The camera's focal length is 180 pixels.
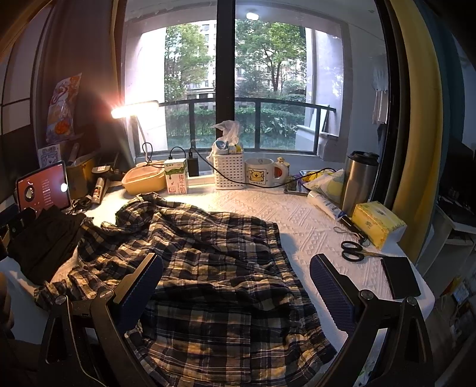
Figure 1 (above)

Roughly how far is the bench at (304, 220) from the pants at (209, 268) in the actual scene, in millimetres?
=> ~253 millimetres
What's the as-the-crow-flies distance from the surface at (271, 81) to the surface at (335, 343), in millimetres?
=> ~2656 millimetres
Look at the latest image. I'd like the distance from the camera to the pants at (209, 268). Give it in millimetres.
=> ~286 millimetres
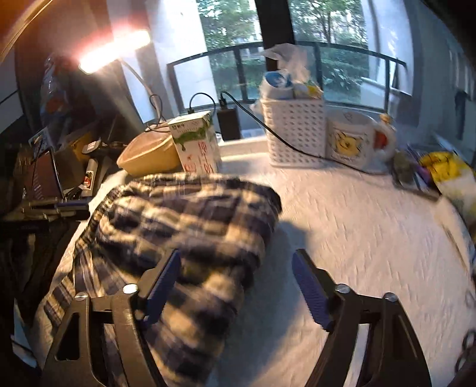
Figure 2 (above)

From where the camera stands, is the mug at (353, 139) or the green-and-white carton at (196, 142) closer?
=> The mug
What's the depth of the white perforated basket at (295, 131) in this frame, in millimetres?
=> ~247 millimetres
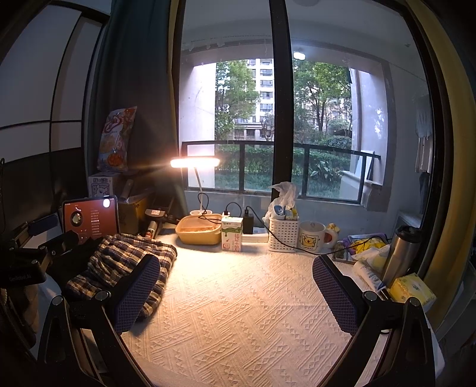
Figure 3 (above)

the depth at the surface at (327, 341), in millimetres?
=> ~247 millimetres
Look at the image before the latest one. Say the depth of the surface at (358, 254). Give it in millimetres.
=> ~155 millimetres
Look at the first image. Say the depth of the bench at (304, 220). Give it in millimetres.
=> ~416 millimetres
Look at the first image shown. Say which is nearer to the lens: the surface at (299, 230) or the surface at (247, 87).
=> The surface at (299, 230)
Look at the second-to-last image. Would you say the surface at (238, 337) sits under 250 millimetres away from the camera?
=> Yep
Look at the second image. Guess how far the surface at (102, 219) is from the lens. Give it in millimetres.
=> ~176 millimetres
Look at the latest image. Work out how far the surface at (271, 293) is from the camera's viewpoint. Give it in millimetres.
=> ~401 millimetres
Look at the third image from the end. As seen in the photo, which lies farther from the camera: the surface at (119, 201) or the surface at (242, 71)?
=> The surface at (242, 71)
